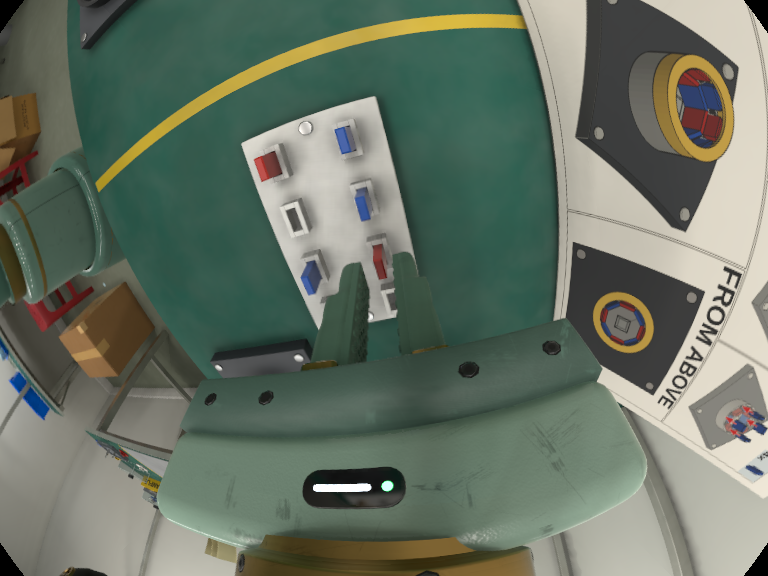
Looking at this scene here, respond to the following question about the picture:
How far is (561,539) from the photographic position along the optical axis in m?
0.514

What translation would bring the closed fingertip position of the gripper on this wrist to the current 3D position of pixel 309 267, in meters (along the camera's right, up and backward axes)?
(-0.044, 0.004, -0.013)

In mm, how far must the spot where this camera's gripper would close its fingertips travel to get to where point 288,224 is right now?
64

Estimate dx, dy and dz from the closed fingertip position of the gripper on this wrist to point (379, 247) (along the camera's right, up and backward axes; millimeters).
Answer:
(-1, 16, -12)

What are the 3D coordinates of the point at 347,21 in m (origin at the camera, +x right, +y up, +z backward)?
(-0.021, 0.153, -0.106)

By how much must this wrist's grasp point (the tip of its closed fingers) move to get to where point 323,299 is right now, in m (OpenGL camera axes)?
(-0.041, -0.016, -0.041)

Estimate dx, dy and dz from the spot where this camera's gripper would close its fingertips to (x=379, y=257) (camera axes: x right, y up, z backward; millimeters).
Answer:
(-1, 9, 0)

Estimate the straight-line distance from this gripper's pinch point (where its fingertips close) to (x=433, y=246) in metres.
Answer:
0.053

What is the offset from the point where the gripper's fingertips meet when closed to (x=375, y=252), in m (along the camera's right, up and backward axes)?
(-0.003, 0.012, -0.007)

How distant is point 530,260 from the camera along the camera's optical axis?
0.191m

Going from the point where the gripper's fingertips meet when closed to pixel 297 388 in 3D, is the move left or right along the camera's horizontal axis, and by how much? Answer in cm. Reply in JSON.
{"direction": "left", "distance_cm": 2.0}

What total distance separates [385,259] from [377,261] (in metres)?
0.020

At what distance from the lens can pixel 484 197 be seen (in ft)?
0.547

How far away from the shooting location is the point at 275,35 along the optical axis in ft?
0.353

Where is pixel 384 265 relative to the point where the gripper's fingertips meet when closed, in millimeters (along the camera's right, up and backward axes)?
(2, 5, -5)

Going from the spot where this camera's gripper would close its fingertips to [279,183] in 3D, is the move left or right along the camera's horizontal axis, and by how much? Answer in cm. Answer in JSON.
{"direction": "left", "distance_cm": 6.2}

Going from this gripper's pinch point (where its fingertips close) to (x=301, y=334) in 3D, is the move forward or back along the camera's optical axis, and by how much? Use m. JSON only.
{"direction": "forward", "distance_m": 0.075}

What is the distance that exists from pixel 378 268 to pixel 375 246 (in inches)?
0.77

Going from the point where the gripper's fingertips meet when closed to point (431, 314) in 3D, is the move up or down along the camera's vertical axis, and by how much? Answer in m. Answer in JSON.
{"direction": "down", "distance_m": 0.017}
